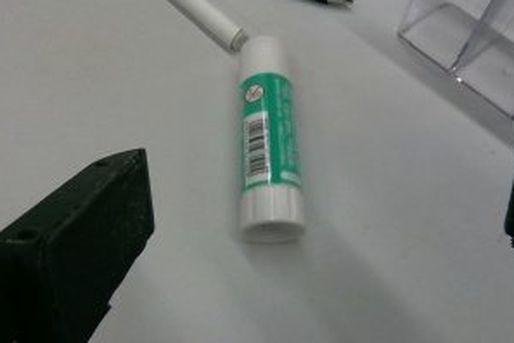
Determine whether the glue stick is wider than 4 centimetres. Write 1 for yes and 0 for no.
0
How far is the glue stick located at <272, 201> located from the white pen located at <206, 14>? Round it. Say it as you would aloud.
thirteen centimetres
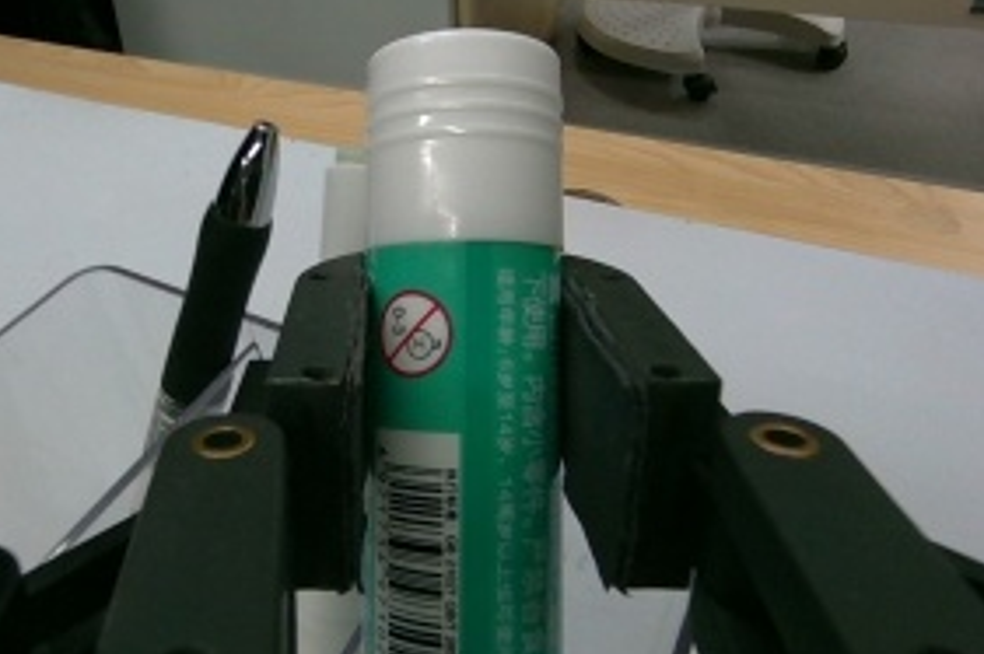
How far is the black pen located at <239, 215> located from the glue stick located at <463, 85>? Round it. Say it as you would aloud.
six centimetres
